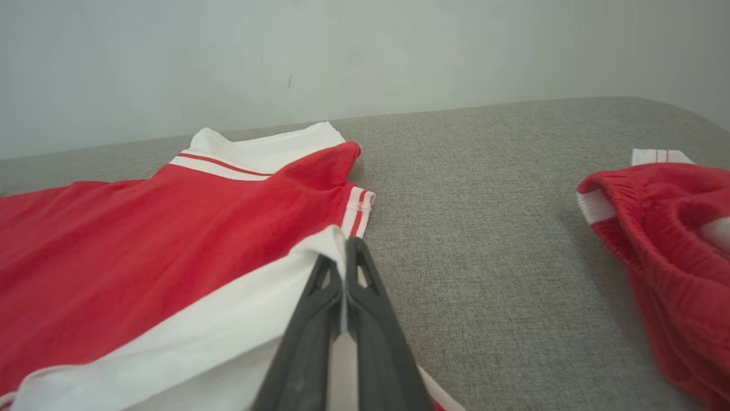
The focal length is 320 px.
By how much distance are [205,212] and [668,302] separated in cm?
23.0

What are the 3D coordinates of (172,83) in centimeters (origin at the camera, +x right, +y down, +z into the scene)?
(-28.7, -18.1, 47.2)

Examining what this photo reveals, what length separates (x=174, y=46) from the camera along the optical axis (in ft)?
1.454

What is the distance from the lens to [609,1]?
395 mm

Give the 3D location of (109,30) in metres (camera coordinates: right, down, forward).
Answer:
(-0.351, -0.242, 0.431)

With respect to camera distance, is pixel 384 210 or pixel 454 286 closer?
pixel 454 286

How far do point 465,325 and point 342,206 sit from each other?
96 millimetres

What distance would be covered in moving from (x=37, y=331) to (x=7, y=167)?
11.86 inches

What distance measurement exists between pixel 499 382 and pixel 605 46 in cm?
48.9

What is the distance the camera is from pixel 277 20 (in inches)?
16.66

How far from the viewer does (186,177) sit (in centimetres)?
23.3

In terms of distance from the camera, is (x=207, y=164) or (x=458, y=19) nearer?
(x=207, y=164)

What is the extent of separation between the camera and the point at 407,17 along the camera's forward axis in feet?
1.370

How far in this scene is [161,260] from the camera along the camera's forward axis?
17.0 cm

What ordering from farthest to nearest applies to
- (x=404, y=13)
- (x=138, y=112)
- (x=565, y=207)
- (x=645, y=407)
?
(x=138, y=112)
(x=404, y=13)
(x=565, y=207)
(x=645, y=407)

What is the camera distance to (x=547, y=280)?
0.148 meters

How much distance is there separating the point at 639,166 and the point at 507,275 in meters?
0.084

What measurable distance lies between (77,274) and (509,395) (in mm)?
232

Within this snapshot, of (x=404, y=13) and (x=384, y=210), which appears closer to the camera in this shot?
(x=384, y=210)

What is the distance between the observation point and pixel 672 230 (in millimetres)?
116

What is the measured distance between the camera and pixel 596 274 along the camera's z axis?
149mm

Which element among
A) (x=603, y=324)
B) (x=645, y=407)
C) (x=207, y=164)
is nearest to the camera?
(x=645, y=407)

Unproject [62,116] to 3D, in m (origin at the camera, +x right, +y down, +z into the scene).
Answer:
(-0.503, -0.150, 0.503)
